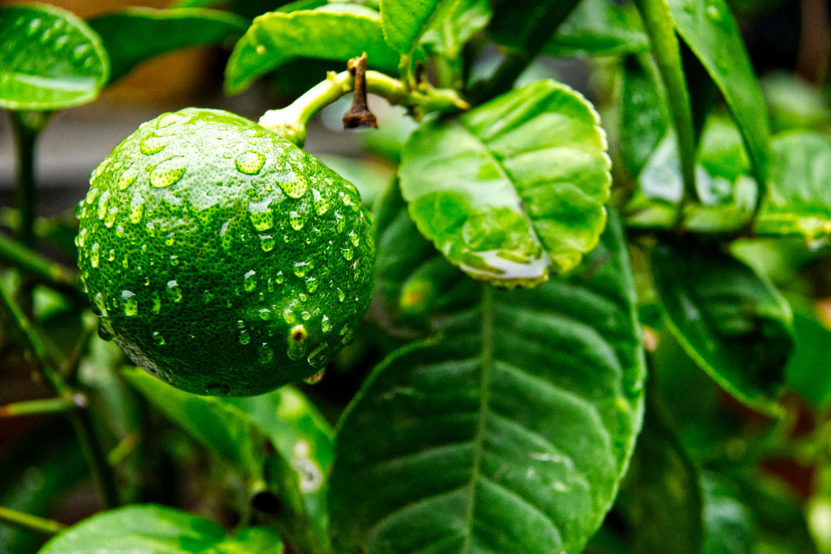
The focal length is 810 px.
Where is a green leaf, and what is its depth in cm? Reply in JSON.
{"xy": [512, 184], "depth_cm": 14.9}
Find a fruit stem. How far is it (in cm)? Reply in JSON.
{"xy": [346, 85], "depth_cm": 14.4}
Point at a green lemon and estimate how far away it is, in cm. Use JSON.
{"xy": [224, 253], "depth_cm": 12.4}
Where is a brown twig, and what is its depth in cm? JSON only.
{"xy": [360, 97], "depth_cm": 14.0}
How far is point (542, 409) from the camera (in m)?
0.17
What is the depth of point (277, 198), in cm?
12.9
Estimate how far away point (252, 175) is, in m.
0.13
